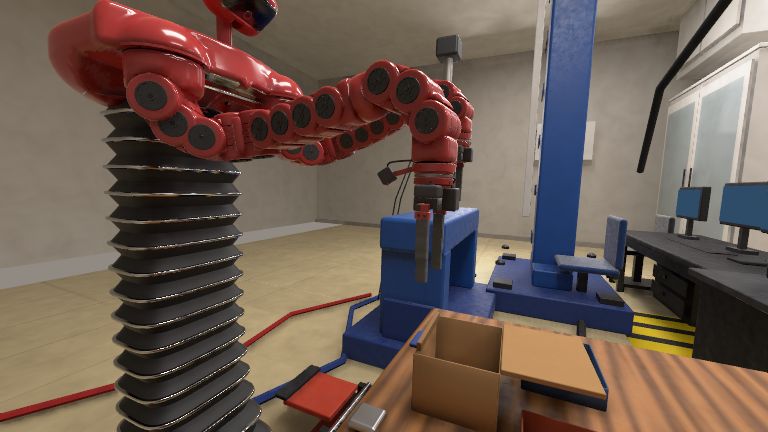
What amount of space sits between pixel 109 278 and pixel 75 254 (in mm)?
1609

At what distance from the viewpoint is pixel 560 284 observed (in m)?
3.061

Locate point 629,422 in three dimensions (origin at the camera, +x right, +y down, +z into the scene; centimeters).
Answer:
(47.7, 40.1, 59.8)

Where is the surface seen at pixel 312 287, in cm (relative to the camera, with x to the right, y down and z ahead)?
(-83.4, 83.4, 359.4)

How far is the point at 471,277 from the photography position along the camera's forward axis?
3.133m

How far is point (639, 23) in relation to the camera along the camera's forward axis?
5.809m

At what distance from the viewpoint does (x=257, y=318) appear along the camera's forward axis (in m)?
2.732

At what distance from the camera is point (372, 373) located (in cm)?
198.3

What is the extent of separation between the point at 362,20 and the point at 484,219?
17.079ft

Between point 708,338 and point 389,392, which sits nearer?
point 389,392

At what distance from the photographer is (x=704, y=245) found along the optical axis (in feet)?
8.753

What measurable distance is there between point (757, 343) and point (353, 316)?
244.8 centimetres

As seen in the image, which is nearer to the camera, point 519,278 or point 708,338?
point 708,338

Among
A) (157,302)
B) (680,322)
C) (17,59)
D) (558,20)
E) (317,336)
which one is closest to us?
(157,302)

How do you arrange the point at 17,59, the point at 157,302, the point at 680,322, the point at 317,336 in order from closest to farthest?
the point at 157,302
the point at 317,336
the point at 680,322
the point at 17,59

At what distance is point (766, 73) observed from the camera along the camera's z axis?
3400 mm

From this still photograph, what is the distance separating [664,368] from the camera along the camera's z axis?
78.8 centimetres

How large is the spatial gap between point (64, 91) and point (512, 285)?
6481 millimetres

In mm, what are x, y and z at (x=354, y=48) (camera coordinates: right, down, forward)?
(-694, -3938, 7242)

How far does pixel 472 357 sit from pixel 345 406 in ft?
3.626

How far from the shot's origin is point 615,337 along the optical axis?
8.463 ft

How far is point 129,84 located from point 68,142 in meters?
5.653

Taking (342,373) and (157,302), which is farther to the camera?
(342,373)
